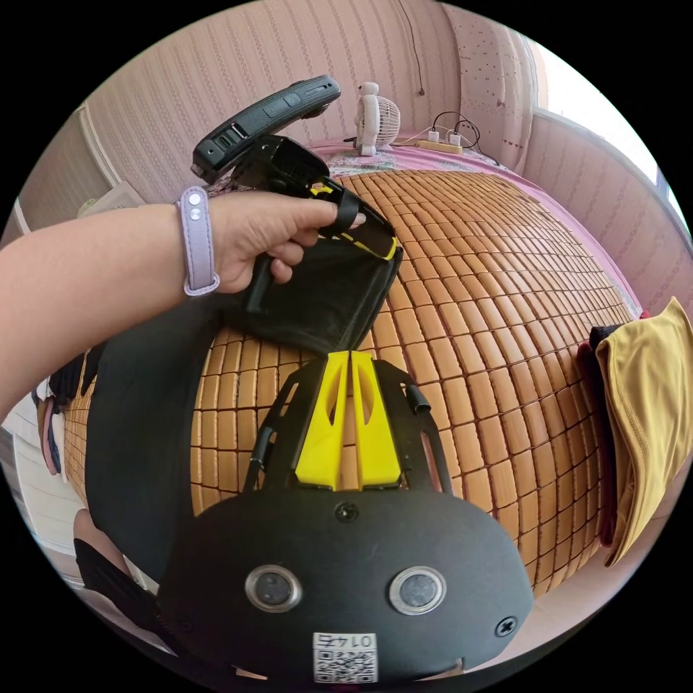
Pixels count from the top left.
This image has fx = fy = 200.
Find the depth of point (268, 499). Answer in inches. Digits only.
1.8
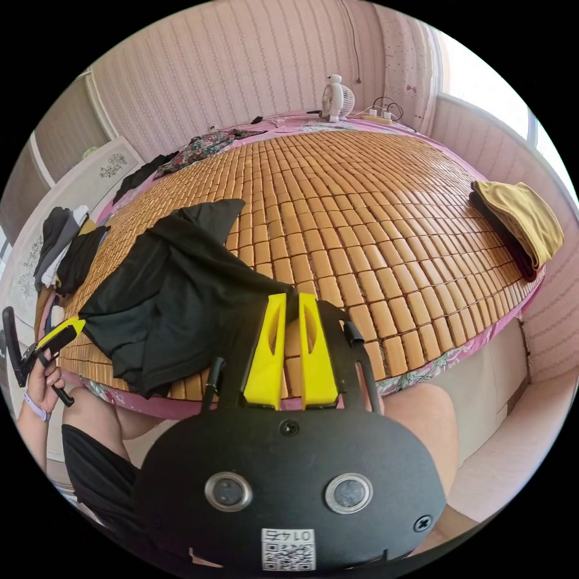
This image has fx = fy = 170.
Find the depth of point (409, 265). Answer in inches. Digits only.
8.2
